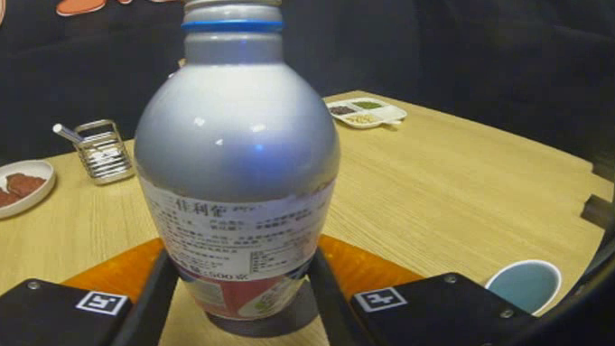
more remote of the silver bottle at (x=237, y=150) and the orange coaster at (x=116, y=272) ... the orange coaster
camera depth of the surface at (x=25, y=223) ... 24.9 cm
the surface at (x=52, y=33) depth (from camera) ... 32.1 cm
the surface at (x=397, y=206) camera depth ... 31.9 cm
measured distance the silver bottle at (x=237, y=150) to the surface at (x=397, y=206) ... 28.1 cm
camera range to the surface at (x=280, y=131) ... 7.3 cm
